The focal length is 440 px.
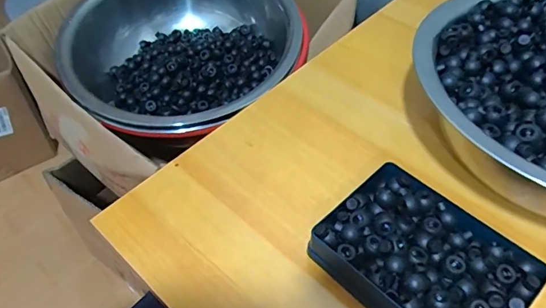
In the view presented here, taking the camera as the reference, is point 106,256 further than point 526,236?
Yes

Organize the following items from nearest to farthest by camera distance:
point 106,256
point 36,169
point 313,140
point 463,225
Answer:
point 463,225 → point 313,140 → point 106,256 → point 36,169

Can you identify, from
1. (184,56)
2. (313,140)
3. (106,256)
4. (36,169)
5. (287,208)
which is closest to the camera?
(287,208)

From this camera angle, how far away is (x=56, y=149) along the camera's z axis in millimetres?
1034

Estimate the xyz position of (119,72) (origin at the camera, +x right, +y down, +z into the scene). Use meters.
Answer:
(-0.232, -0.123, 0.654)

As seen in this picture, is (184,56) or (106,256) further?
(106,256)

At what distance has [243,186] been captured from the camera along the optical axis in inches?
16.29

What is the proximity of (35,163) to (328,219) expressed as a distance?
906 mm

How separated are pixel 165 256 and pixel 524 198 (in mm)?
305

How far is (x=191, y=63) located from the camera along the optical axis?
2.004ft

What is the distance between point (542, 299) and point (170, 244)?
29.6 cm

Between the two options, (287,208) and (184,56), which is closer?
(287,208)

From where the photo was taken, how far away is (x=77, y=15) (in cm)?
60.4

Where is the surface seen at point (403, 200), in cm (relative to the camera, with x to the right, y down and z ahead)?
(10.5, 3.7, 36.2)

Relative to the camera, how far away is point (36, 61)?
0.57 meters

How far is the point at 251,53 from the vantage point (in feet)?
2.07

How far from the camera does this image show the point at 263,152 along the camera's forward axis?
0.44 meters

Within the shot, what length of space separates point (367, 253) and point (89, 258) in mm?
714

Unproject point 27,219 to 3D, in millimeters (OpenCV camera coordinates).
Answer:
(-535, 143, 940)

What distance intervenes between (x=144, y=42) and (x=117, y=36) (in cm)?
5.7

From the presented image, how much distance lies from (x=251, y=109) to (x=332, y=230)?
0.18m

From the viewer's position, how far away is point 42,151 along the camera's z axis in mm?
1015

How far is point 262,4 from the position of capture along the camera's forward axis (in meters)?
0.68
